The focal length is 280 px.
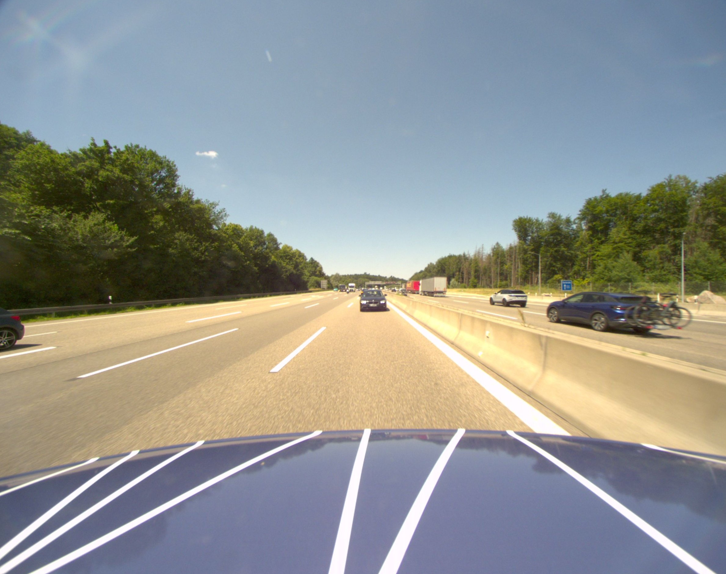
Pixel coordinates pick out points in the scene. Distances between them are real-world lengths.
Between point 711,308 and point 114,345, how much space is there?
1838cm

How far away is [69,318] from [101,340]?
12471mm

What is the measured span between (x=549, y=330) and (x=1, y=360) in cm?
1813

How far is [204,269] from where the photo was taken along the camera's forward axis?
40.8m

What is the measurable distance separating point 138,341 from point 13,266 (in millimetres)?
20125

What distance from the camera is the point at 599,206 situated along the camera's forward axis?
67.9 metres

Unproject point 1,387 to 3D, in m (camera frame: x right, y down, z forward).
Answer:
(-6.77, 1.88, 5.29)

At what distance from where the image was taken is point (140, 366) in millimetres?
6495

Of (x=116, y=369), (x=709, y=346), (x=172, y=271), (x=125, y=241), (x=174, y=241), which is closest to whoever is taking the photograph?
(x=116, y=369)

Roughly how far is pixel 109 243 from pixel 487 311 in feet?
106

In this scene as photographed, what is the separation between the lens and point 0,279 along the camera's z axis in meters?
18.9

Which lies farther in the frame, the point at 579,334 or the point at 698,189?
the point at 698,189

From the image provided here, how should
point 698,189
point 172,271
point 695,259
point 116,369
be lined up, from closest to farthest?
1. point 116,369
2. point 172,271
3. point 695,259
4. point 698,189

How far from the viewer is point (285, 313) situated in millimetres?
19115

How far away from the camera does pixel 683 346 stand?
340 inches

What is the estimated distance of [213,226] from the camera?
44.9m

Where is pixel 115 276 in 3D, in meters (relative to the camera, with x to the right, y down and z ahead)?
(-24.40, -0.99, 27.87)

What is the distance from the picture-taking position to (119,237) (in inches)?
1010

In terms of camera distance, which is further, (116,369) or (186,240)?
(186,240)

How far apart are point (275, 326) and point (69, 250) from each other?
22808mm

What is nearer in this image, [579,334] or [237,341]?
[237,341]

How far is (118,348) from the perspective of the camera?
8620 millimetres

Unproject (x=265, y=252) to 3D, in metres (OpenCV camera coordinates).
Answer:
(-21.99, -7.77, 63.25)
